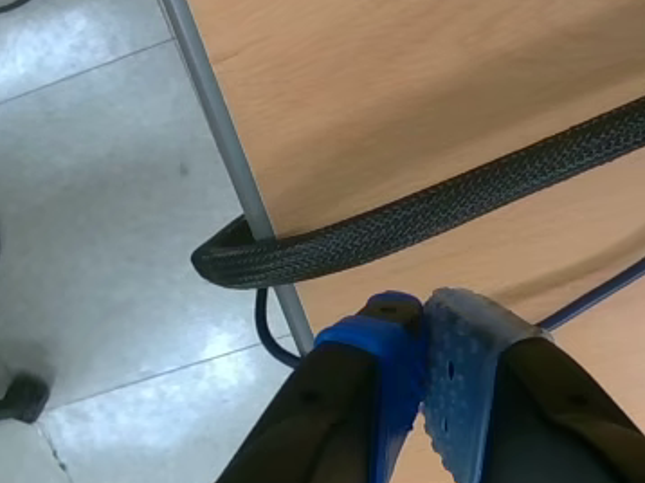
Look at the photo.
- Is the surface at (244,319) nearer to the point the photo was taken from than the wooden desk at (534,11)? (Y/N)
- N.
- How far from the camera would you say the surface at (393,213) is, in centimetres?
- That's 22.5 centimetres.
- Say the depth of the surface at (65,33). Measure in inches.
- About 37.1 inches from the camera.
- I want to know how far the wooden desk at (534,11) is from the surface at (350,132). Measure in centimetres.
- They're about 7.2 centimetres apart.
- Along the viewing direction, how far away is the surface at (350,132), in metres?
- The depth is 0.249 metres.
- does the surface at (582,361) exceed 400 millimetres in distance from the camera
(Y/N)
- N.
